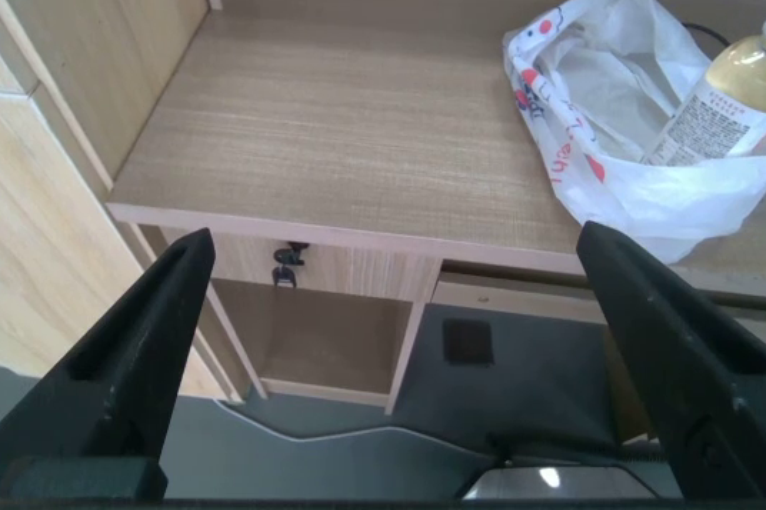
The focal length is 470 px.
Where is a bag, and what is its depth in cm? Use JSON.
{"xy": [605, 59], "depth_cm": 52.9}
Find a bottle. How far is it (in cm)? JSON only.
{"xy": [752, 87], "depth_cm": 33.0}
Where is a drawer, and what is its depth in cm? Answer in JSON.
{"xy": [355, 272], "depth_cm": 49.5}
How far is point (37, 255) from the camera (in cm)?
52.6
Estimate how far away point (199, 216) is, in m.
0.41
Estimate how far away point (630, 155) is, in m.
0.47
